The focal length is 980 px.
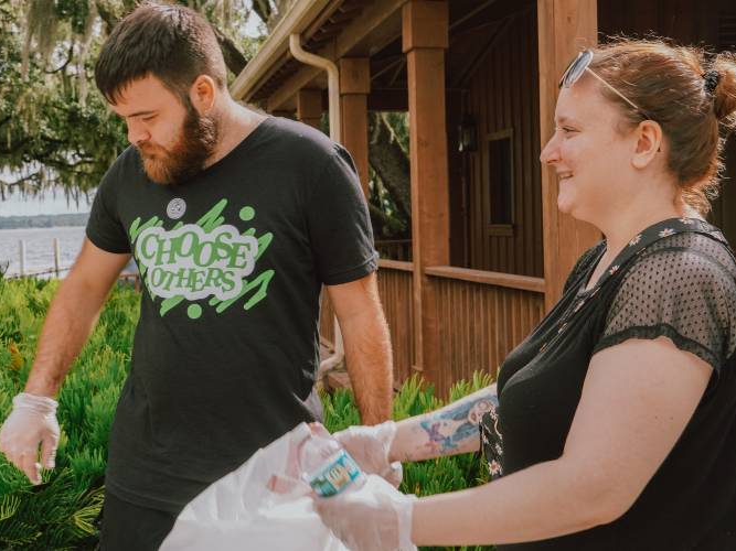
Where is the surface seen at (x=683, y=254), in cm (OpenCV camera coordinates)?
(44, -3, 138)

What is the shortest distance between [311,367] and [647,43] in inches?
41.5

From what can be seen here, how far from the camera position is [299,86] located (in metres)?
10.9

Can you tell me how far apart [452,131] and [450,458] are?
33.8ft

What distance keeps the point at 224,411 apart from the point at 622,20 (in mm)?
6838

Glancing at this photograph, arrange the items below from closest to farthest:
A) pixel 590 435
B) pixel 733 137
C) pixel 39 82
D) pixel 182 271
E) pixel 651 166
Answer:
1. pixel 590 435
2. pixel 651 166
3. pixel 182 271
4. pixel 733 137
5. pixel 39 82

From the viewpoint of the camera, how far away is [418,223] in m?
6.95

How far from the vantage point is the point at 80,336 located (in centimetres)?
266

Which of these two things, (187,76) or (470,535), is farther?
(187,76)

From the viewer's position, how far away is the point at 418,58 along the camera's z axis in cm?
671

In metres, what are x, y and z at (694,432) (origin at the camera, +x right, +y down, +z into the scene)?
(0.46, 0.22, 1.41)

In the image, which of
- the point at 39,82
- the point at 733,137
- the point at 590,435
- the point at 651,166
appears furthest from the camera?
the point at 39,82

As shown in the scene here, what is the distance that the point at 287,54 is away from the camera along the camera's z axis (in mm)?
9898

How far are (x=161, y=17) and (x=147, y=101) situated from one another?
200 mm

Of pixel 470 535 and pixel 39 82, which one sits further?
pixel 39 82

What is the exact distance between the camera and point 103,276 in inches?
104

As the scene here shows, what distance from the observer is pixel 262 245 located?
7.28ft

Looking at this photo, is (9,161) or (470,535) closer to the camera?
(470,535)

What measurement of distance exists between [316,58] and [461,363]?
11.3ft

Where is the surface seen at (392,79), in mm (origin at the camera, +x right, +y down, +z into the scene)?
(310, -2511, 12560)

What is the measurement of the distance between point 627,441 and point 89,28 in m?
14.5

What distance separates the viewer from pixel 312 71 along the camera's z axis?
10.2 m

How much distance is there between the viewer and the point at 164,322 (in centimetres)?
222
